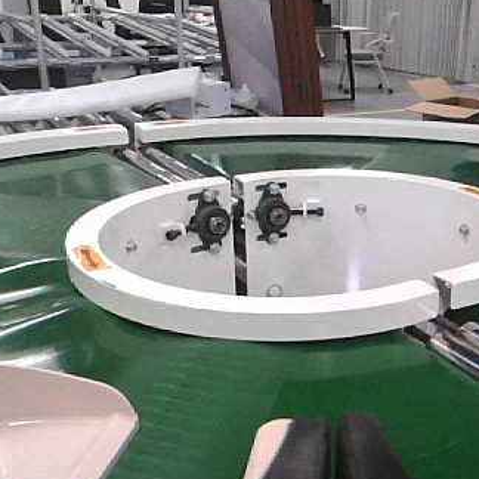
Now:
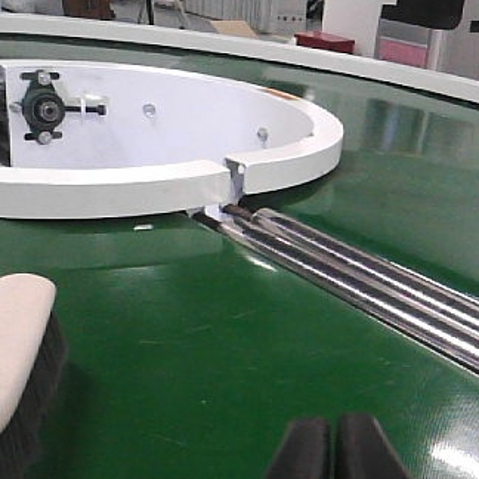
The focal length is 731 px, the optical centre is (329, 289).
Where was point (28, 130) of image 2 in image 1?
[260, 233]
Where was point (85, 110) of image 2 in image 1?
[306, 212]
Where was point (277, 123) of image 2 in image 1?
[478, 221]
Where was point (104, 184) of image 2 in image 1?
[333, 310]
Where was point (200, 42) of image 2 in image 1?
[402, 130]
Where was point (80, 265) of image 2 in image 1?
[316, 386]
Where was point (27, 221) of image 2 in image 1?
[272, 342]
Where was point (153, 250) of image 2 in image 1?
[373, 369]
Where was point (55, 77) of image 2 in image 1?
[283, 187]
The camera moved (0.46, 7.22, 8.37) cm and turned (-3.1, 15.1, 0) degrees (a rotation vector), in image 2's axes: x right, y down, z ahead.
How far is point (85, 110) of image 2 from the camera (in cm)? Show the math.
In image 1: (306, 212)
Lens distortion: small
With the camera's turn undone = (306, 212) rotated by (3.1, -15.1, 0) degrees = (106, 167)
Disparity in y = 167 - 110 = 57 px
Pixels from centre = 167 - 289 = -122 px
Depth = (focal length · move down - pixels from centre · move ahead) / disparity = (731 · 7.22 - (-122) · 8.37) / 57 = (5277.82 - (-1021.14)) / 57 = 6298.96 / 57 = 110.5 cm
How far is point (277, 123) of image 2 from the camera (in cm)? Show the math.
In image 1: (478, 221)
Lens distortion: small
With the camera's turn undone = (478, 221) rotated by (3.1, -15.1, 0) degrees = (284, 182)
Disparity in y = 182 - 123 = 59 px
Pixels from centre = 182 - 289 = -107 px
Depth = (focal length · move down - pixels from centre · move ahead) / disparity = (731 · 7.22 - (-107) · 8.37) / 59 = (5277.82 - (-895.59)) / 59 = 6173.41 / 59 = 104.6 cm
